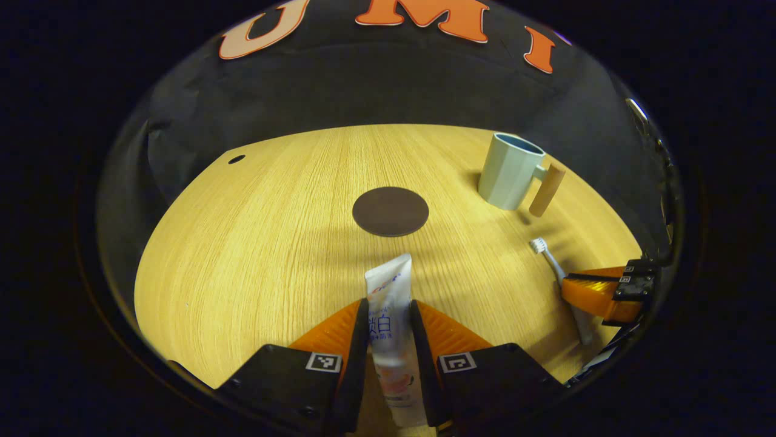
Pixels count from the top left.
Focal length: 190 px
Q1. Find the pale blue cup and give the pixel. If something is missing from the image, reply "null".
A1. (508, 170)

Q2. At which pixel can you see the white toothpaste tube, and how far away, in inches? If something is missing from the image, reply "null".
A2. (389, 291), 5.0 inches

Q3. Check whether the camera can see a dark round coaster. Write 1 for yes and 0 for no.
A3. 1

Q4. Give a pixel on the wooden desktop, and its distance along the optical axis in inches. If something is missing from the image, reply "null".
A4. (255, 243), 7.8 inches

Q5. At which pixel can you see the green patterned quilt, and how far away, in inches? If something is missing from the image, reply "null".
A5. null

